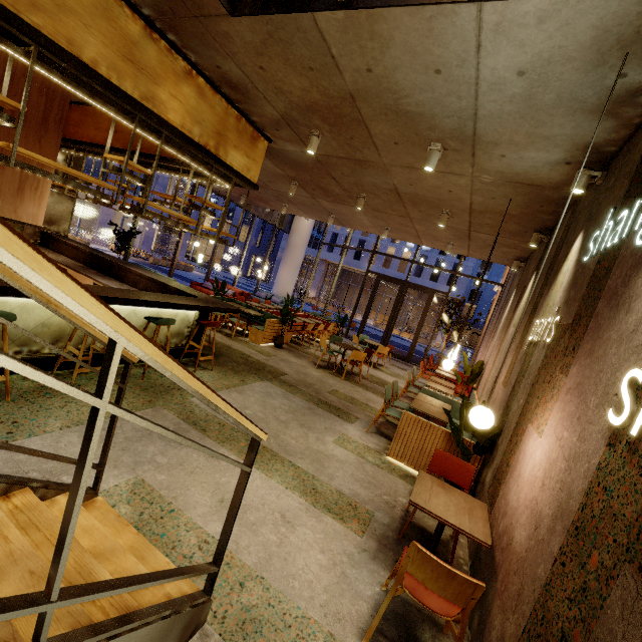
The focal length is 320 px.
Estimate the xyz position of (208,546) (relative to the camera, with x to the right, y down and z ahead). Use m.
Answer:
(-0.89, 1.78, 2.53)

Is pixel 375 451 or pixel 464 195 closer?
pixel 375 451

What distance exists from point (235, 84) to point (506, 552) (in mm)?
6280

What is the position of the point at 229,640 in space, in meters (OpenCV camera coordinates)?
(-0.56, 1.95, 1.96)

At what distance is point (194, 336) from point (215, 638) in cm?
510

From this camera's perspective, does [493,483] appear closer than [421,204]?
Yes

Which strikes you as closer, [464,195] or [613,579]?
[613,579]

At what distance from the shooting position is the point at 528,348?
4316 mm

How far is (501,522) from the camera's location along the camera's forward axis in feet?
9.07

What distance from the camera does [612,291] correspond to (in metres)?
2.28

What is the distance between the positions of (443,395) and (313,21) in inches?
253

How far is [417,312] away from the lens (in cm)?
4591

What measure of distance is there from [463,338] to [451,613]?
69.4 meters

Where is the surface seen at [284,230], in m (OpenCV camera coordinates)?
(-2.18, -5.41, 19.12)

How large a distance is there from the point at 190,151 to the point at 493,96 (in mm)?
4386

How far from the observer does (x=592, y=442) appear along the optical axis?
1773 mm

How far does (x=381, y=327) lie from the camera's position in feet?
118

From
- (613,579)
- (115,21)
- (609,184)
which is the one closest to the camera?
(613,579)

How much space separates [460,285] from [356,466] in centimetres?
3603

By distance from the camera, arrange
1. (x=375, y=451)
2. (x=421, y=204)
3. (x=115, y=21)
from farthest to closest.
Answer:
(x=421, y=204) > (x=375, y=451) > (x=115, y=21)

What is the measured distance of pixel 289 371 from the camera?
25.4 ft

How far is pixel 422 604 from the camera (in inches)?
83.9

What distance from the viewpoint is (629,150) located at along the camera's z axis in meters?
3.15
